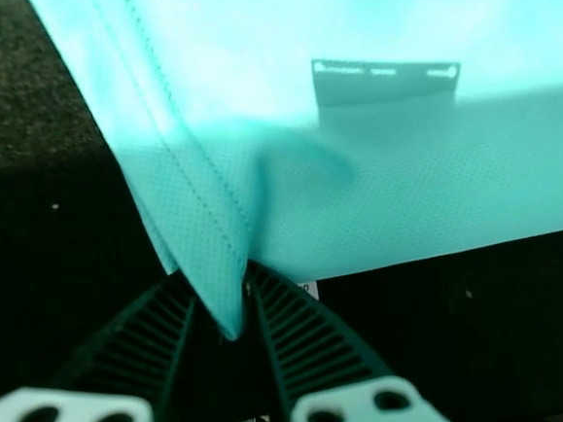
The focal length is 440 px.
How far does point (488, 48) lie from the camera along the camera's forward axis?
0.384ft

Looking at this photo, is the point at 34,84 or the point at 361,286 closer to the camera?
the point at 34,84

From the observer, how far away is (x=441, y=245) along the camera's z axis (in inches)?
5.63

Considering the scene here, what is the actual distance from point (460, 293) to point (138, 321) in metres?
0.118

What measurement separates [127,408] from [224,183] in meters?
0.065

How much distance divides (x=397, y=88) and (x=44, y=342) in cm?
15.2

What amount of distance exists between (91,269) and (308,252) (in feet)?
0.238

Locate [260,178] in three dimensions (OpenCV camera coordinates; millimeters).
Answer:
(-6, -9, 126)

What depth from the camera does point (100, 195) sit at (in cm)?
13.1

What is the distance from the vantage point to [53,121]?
4.66 inches

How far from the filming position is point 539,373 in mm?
193

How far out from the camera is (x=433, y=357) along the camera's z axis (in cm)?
18.3

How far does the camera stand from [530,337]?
0.593 ft

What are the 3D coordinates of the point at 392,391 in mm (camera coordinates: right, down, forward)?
(19, 31, 78)

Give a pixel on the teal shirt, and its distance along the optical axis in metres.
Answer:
(376, 166), 0.129 metres

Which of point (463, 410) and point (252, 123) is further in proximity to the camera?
point (463, 410)

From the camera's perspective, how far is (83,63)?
105mm
